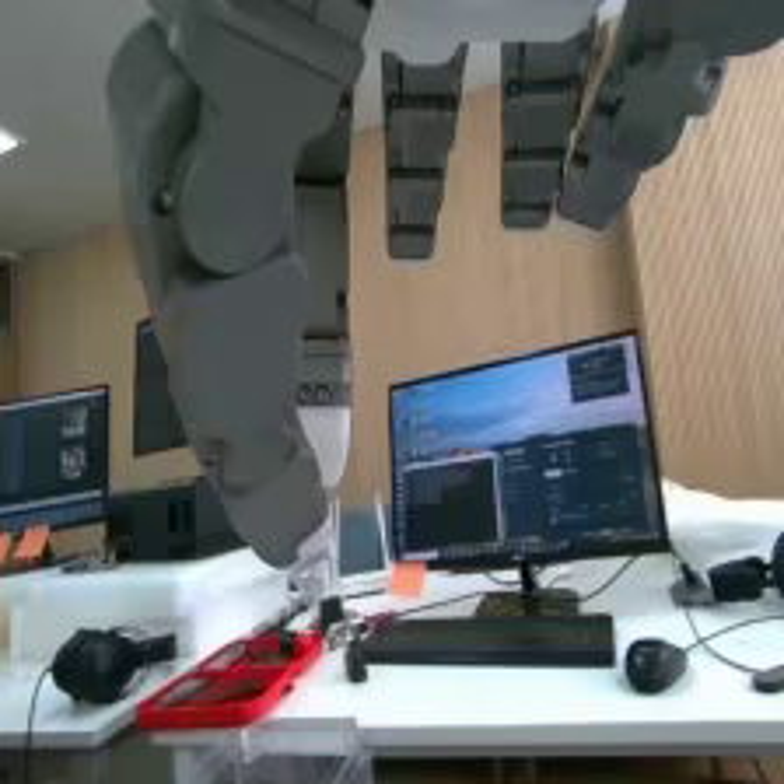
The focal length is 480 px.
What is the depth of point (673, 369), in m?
2.26
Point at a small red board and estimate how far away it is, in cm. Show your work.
Position in the image: (243, 680)
Edge pixels: (168, 730), (315, 636)
Apparent size = √((315 − 168)² + (730 − 636)²) = 174 px
Real size ≈ 27.1 cm
Depth = focal length × real size / apparent size = 480 × 27.1 / 174 = 74.8 cm
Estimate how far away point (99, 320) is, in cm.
327.4
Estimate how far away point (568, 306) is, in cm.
257.6
